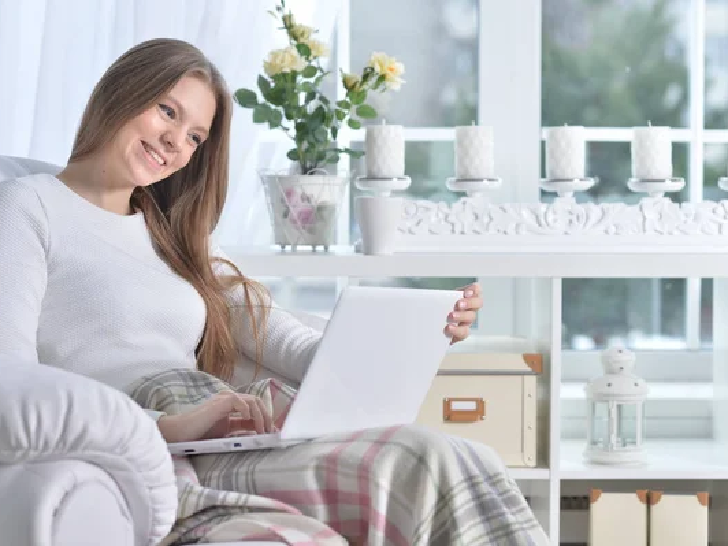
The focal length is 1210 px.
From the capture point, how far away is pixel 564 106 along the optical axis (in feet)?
9.72

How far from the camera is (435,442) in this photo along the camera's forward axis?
148cm

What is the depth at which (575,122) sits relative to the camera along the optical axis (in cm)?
296

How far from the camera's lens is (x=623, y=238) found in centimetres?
265

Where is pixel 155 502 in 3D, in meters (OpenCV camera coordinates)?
(-0.23, 0.26, 1.35)

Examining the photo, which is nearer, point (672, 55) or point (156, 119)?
point (156, 119)

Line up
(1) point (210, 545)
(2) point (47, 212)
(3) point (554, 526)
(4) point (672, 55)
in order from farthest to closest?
(4) point (672, 55) > (3) point (554, 526) > (2) point (47, 212) > (1) point (210, 545)

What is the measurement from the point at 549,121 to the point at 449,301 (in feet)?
4.60

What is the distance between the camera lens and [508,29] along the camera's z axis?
9.65 ft

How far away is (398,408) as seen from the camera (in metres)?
1.68

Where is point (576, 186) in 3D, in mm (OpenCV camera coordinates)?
(468, -190, 2662)

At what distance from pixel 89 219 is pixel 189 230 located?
0.65 ft

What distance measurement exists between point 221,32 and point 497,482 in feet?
4.79

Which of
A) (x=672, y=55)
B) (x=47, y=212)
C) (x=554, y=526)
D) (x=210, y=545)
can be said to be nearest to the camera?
(x=210, y=545)

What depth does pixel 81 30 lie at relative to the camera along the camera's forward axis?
2.66 m

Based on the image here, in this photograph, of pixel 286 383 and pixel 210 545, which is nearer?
pixel 210 545

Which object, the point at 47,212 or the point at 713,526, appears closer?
the point at 47,212

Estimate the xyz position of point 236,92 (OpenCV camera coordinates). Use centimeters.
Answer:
(-27, -38, 258)

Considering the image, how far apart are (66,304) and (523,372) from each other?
1.03 metres

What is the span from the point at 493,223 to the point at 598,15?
2.16 feet

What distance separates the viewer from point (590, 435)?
104 inches

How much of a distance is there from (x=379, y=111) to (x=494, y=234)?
19.3 inches

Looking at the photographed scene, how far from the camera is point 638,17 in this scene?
2.93 meters
